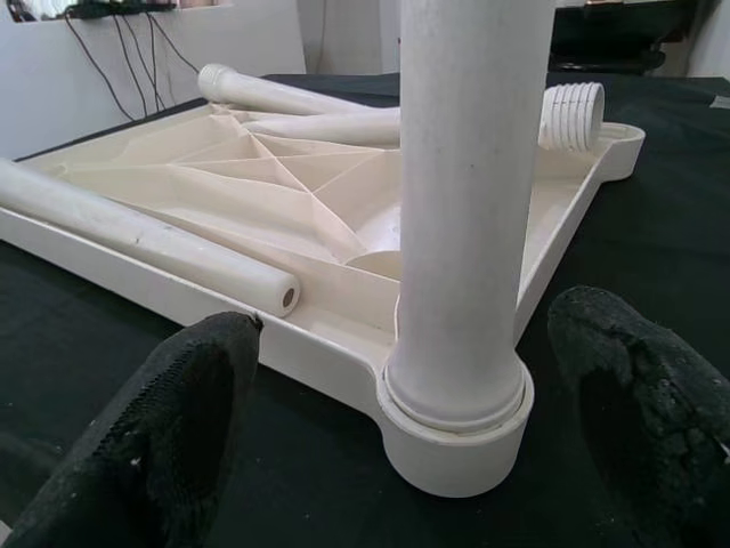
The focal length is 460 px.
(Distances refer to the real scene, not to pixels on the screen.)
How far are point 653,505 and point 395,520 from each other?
0.12 meters

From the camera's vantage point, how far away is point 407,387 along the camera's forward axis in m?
0.15

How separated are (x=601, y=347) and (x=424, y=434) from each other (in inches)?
3.22

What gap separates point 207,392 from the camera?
7.3 cm

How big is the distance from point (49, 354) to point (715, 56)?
1.01m

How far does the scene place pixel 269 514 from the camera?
170 mm

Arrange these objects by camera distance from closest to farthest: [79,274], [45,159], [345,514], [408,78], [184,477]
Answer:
[184,477], [408,78], [345,514], [79,274], [45,159]

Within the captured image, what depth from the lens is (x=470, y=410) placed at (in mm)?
145

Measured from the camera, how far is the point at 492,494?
0.548ft

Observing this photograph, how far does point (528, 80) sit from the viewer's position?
10.8 centimetres

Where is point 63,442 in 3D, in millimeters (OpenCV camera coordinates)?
(-136, 79, 211)

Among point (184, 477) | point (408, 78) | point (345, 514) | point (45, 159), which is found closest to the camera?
point (184, 477)

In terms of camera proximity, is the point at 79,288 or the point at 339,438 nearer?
the point at 339,438

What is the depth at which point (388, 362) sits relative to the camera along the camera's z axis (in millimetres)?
163

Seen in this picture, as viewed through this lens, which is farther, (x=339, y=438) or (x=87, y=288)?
(x=87, y=288)

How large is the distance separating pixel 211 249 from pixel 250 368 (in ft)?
0.61

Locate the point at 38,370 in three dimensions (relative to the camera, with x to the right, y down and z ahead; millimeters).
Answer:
(-177, 56, 252)

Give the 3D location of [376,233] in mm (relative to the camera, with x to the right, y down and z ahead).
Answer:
(11, -25, 327)

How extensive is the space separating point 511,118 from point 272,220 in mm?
255

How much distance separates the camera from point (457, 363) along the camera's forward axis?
0.14 meters

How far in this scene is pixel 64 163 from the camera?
0.44 m

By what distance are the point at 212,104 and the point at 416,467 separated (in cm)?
58.5
